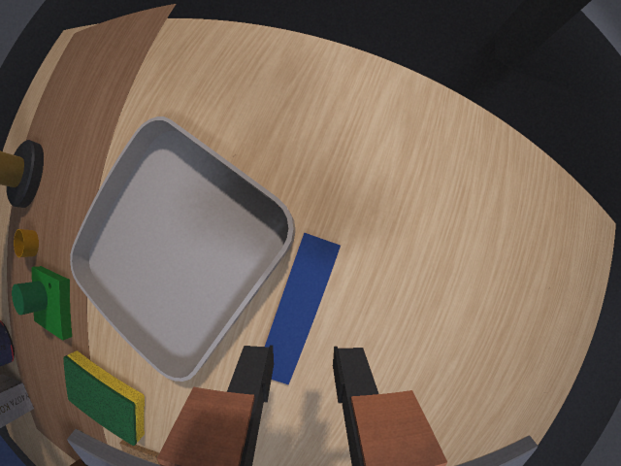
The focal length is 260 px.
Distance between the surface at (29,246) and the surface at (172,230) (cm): 21.9 cm
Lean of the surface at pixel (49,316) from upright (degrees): 90°
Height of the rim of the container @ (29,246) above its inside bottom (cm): 1.9 cm
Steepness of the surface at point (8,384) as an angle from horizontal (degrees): 89°
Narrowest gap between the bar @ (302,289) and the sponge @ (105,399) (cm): 13.1 cm
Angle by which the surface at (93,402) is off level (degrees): 0°
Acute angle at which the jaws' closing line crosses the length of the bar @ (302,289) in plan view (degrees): 72°
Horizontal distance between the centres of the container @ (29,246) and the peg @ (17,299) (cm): 7.2 cm
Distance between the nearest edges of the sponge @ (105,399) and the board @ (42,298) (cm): 1.6 cm
